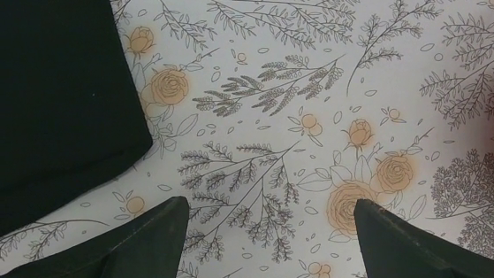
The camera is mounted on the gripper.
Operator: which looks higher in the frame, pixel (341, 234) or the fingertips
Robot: The fingertips.
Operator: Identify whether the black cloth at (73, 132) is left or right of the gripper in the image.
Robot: Left.
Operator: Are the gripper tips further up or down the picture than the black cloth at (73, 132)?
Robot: Down.
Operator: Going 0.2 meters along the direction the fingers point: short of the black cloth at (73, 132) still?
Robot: no
